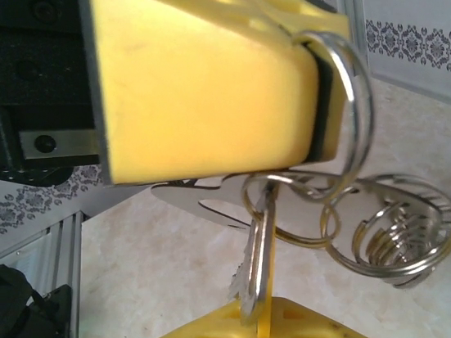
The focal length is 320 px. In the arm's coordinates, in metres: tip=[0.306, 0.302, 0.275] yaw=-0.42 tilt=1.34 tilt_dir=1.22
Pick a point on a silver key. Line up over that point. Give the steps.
Silver key: pixel (250, 281)
Going straight down, the gripper lands at: (264, 316)
Gap right in the image ≈ 0.005 m (as if seen from straight overhead; perspective puts the point's pixel left of the landing spot)
Gap up in the image ≈ -0.006 m (as if seen from straight overhead; perspective puts the point's pixel above the landing spot)
Image right, in the arm's axes = (cos(yaw), sin(yaw)) = (cos(-0.42), sin(-0.42)) = (0.913, -0.408)
Image up, in the arm's axes = (-sin(yaw), cos(yaw)) = (0.408, 0.913)
Move = gap right × image right + gap up × image up = 0.005 × (0.913, -0.408) + (-0.006) × (0.408, 0.913) = (0.002, -0.008) m
Target = tip + move = (0.306, 0.302) + (0.002, -0.008) = (0.308, 0.294) m
Length of the move = √(0.002² + (-0.008)²) = 0.008 m
Lined up before the move (within 0.02 m)? 0.008 < 0.02, so yes
